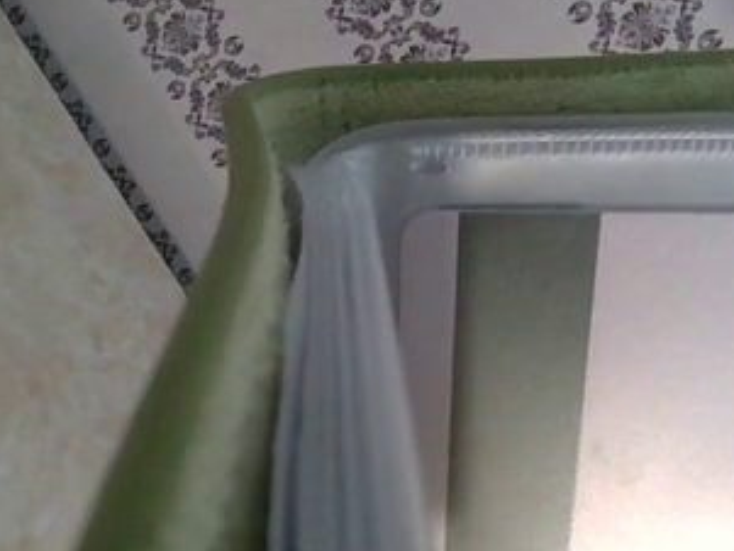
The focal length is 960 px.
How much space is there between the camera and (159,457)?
0.217ft

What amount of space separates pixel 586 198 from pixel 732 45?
0.596m

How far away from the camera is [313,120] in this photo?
89 mm

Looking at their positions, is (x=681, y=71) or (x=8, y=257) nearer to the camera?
(x=681, y=71)

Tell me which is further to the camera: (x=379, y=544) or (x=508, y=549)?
(x=508, y=549)

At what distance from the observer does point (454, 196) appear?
87 mm

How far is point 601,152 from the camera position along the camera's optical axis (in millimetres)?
87

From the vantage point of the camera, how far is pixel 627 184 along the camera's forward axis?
0.289 ft

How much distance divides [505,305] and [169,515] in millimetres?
40

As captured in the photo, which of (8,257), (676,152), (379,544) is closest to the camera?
(379,544)

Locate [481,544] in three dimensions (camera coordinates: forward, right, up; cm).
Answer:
(9.6, 1.1, -2.7)

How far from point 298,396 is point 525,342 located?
0.095ft

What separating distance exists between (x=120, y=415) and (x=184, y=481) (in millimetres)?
486

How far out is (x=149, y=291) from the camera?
2.044ft

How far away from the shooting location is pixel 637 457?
0.096 meters

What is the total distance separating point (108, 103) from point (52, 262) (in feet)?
0.700

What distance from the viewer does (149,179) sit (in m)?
0.732

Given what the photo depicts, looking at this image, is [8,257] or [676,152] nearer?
[676,152]

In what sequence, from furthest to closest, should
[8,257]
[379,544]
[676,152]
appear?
[8,257], [676,152], [379,544]

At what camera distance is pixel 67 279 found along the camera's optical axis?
556 millimetres

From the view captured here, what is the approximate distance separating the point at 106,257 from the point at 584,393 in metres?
0.539

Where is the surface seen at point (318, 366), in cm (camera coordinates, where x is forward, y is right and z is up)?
(7.2, -0.4, -0.7)

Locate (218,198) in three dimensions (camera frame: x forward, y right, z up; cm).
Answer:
(72.1, -11.2, 5.7)
